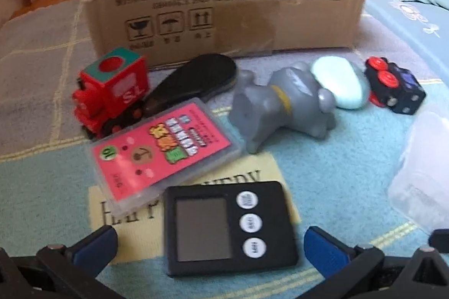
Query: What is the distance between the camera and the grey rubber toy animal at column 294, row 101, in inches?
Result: 6.7 inches
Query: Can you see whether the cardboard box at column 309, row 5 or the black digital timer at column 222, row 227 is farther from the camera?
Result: the cardboard box
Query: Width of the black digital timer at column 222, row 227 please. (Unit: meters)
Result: 0.068 meters
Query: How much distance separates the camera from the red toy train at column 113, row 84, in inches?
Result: 6.3 inches
